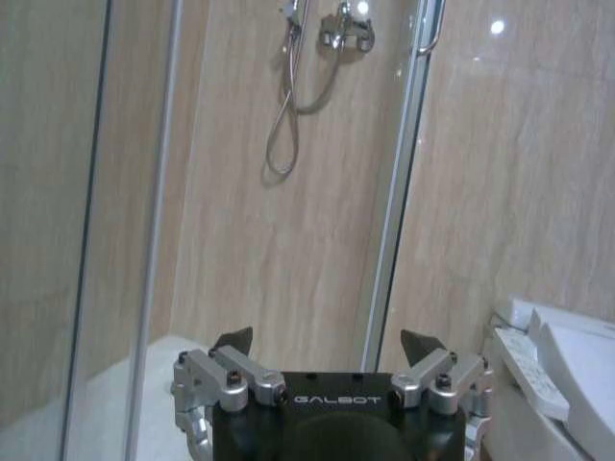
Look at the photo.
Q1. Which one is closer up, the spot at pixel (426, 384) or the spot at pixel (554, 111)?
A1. spot at pixel (426, 384)

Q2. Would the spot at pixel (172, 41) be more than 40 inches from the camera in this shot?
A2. No

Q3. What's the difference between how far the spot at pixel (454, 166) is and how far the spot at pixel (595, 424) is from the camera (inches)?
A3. 20.4

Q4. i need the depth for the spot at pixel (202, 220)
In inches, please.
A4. 50.7

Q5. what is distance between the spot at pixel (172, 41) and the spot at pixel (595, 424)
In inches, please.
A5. 37.7

